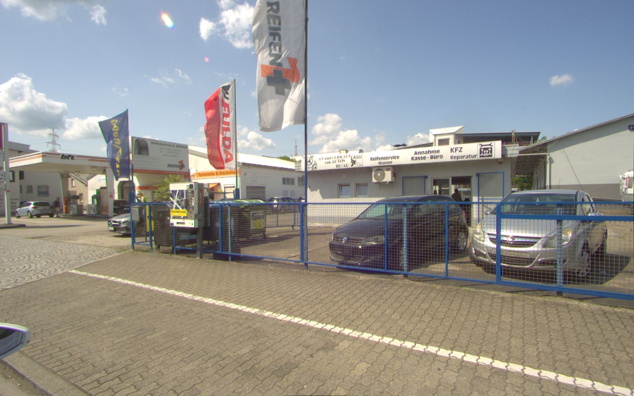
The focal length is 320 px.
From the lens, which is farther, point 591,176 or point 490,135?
point 490,135

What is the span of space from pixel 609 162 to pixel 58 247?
35149 mm

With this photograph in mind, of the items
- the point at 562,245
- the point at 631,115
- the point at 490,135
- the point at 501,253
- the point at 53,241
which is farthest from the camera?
the point at 490,135

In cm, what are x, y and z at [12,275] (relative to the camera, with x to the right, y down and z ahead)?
(-624, 140, 662)

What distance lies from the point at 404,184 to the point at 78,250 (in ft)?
40.3

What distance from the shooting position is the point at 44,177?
49.0 m

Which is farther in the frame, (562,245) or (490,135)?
(490,135)

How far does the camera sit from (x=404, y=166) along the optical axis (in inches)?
579

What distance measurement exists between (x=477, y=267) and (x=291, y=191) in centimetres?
3110

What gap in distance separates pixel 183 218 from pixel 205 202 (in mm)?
635

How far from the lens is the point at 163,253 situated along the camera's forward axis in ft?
28.1

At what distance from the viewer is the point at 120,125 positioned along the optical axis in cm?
1708

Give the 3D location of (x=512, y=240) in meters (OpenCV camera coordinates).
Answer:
(3.09, 0.55, 5.13)

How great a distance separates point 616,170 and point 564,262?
29601mm

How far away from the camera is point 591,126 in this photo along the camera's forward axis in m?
25.9

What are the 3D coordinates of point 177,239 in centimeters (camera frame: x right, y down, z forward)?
(-363, 89, 844)

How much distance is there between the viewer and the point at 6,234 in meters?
14.0

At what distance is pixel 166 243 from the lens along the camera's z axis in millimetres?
8776

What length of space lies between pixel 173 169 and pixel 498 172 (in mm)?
11947

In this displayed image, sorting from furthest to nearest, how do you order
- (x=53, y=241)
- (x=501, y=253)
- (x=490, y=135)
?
(x=490, y=135) > (x=53, y=241) > (x=501, y=253)

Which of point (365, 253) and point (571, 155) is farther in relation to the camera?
point (571, 155)

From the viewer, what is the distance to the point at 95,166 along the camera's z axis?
1111 inches

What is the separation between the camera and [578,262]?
413 cm
